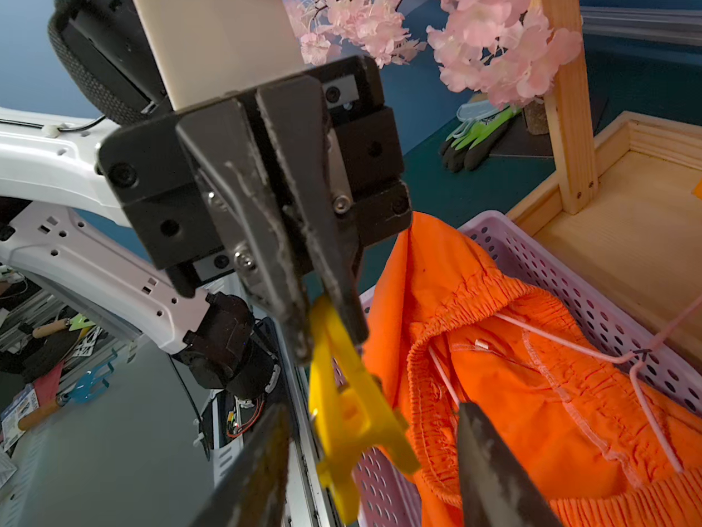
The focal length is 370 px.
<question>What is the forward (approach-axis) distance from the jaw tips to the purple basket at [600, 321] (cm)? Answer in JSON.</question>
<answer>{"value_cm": 19.6}</answer>
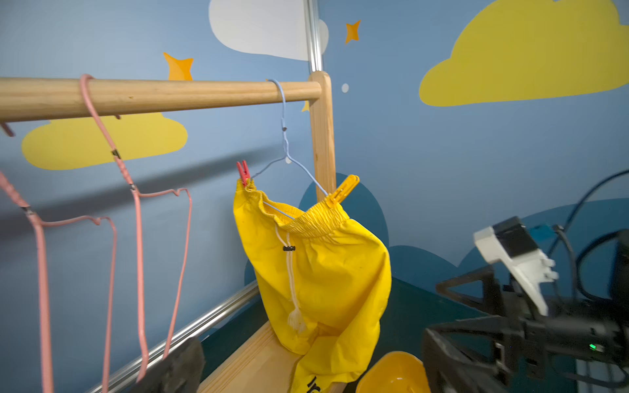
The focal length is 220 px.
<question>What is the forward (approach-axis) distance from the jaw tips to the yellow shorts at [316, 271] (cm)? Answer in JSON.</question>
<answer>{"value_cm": 23.7}</answer>
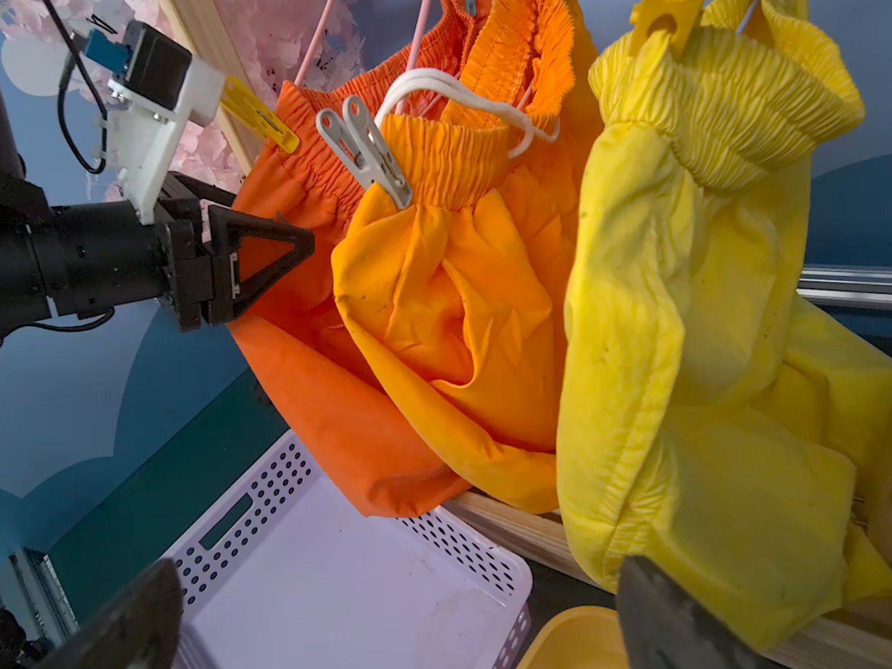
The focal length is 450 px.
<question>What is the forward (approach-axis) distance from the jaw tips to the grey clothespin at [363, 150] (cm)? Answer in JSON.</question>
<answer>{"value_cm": 16.7}</answer>
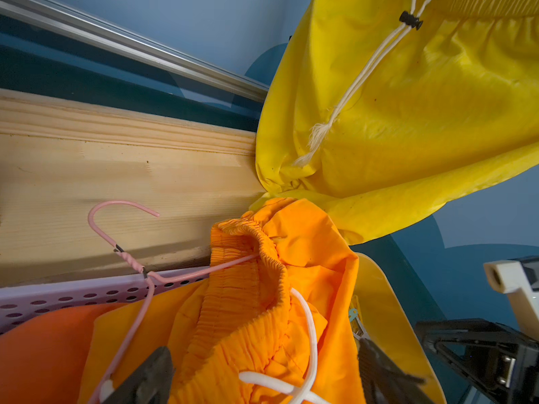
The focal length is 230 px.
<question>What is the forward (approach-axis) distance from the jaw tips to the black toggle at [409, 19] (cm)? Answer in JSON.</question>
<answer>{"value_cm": 24.2}</answer>
